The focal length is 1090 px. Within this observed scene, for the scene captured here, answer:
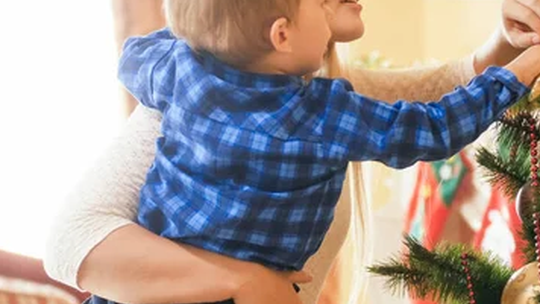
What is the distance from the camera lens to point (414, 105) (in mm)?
1241

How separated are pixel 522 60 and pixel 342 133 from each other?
22 centimetres

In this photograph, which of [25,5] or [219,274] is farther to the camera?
[25,5]

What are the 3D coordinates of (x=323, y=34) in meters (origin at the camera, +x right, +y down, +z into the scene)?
(0.06, -0.14, 1.30)

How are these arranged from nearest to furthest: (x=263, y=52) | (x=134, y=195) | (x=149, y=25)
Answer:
(x=263, y=52) → (x=134, y=195) → (x=149, y=25)

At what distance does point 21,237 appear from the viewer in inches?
147

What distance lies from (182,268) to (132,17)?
2335 mm

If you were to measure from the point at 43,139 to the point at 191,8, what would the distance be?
8.45ft

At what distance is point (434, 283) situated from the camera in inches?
52.9

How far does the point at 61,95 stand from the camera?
147 inches

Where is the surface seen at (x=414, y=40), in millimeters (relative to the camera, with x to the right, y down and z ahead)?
(547, -421, 4083)

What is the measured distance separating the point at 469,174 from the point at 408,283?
142 centimetres

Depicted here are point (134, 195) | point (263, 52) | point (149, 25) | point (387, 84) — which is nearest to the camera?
point (263, 52)

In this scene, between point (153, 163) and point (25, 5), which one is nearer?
point (153, 163)

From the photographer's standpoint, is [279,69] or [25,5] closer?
[279,69]

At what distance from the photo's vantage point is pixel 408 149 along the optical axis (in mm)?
1221

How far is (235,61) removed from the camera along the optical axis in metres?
1.28

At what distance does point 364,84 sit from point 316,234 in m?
0.53

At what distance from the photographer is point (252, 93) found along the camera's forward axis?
49.3 inches

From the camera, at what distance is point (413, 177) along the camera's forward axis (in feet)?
9.91

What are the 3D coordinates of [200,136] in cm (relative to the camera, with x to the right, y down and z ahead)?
(-8, -2, 129)

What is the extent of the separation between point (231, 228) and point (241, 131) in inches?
5.1

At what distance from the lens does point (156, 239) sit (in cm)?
137
